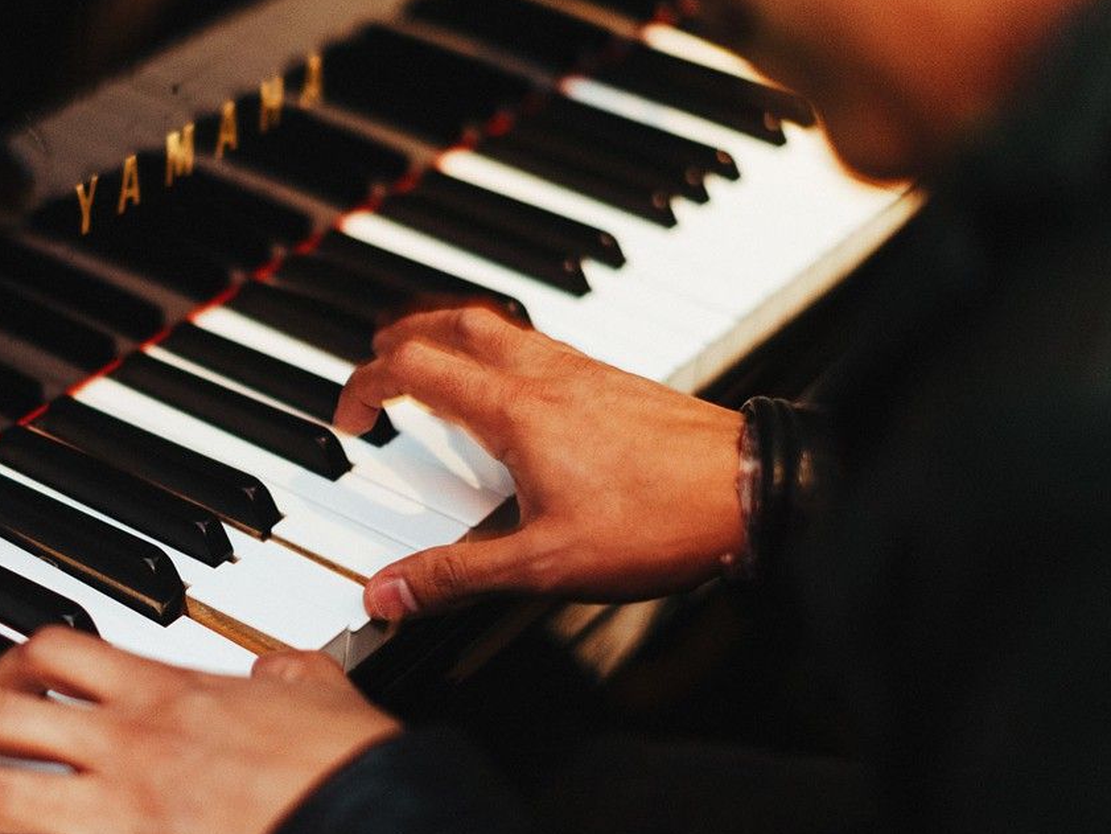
What's the camera's distance to the white piano key at (x=279, y=469) (centimeters)? Digits only.
=> 89.9
